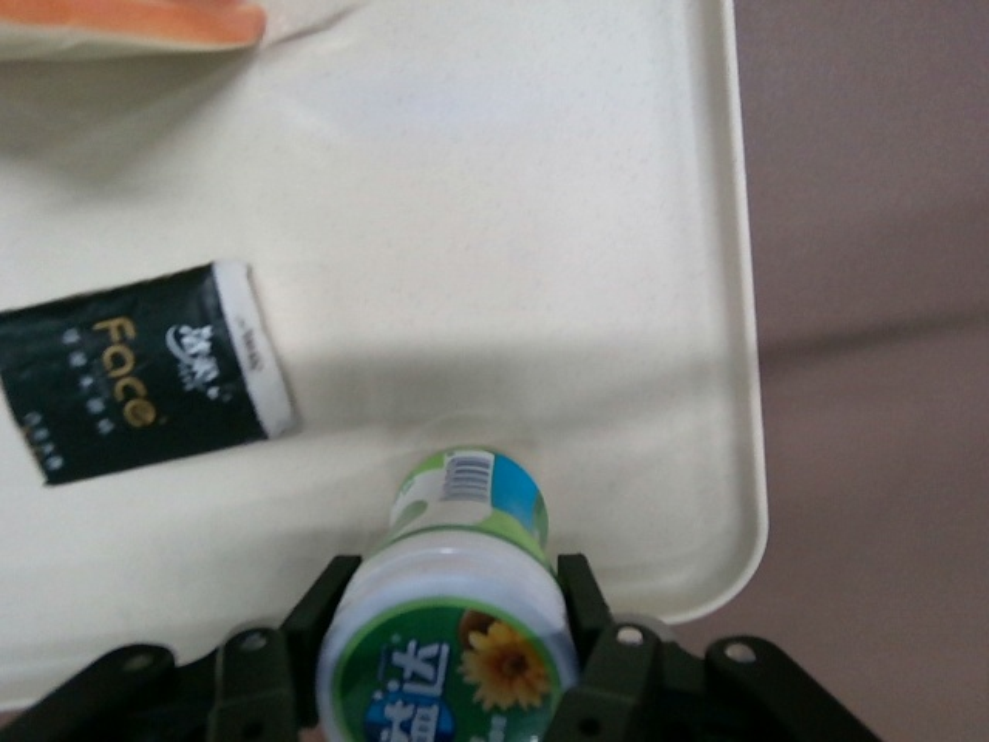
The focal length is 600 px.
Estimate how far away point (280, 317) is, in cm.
19.3
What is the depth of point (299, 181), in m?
0.184
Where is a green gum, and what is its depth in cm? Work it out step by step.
Pixel: (452, 585)
Edges: (343, 595), (561, 595)
Apparent size = 561 - 343 = 218 px
True size ≈ 4.5 cm
Depth = focal length × true size / apparent size = 600 × 4.5 / 218 = 12.4 cm
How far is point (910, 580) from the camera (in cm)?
21.1
